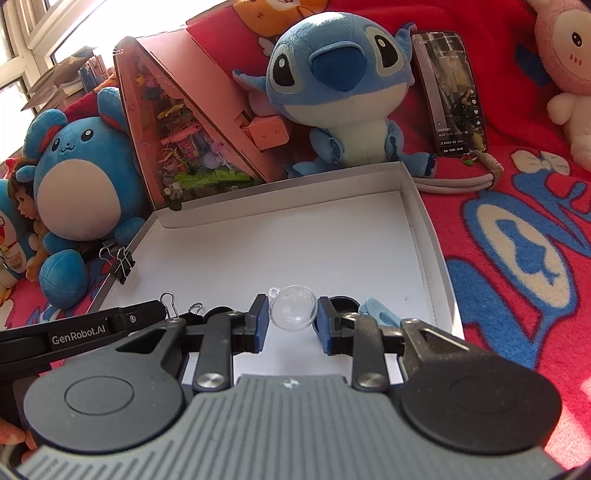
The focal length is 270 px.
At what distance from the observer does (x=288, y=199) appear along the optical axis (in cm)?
28.3

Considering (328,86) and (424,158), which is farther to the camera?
(424,158)

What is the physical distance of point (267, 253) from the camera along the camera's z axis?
0.821 ft

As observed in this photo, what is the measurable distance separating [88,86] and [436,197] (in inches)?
21.35

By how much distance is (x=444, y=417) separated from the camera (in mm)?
40

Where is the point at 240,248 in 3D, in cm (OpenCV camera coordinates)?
(-5.1, 1.3, 26.7)

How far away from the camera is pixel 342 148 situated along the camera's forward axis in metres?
0.261

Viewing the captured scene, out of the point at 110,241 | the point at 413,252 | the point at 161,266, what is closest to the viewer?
the point at 413,252

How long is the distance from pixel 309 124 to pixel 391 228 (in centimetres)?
13.0

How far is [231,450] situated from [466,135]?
1.219 feet

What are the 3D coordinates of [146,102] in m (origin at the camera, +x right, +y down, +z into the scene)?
(-0.165, -0.151, 0.254)

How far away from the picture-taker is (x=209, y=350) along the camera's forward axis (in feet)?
0.232

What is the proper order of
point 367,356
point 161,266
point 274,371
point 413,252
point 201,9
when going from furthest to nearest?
point 201,9, point 161,266, point 413,252, point 274,371, point 367,356

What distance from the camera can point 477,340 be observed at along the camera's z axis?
0.136 meters

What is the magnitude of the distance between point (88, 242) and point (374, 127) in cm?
42.5

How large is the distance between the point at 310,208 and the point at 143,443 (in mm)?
258

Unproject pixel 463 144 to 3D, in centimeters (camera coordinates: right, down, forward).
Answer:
(21.4, -11.4, 28.4)

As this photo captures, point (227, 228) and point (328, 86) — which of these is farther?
point (227, 228)

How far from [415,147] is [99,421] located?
36.8 cm

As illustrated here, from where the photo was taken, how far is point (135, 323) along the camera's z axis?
153 mm

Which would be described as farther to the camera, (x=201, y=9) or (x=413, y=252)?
(x=201, y=9)

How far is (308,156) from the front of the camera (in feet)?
0.971

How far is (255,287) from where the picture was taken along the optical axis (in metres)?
0.224
